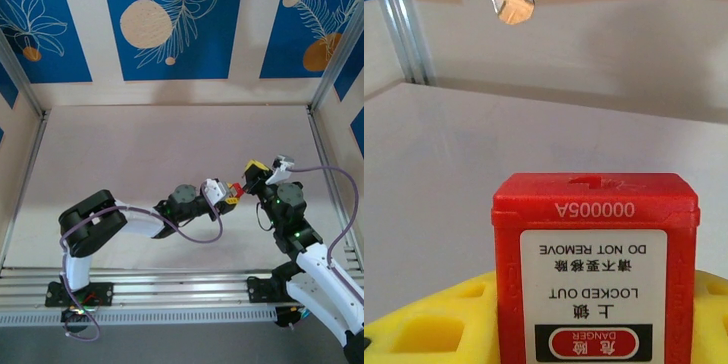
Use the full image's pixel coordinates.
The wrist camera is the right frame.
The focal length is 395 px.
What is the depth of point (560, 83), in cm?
59.5
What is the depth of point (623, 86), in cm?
56.0
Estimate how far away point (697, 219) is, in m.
0.072
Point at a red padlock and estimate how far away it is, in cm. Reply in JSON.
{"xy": [595, 280], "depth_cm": 7.2}
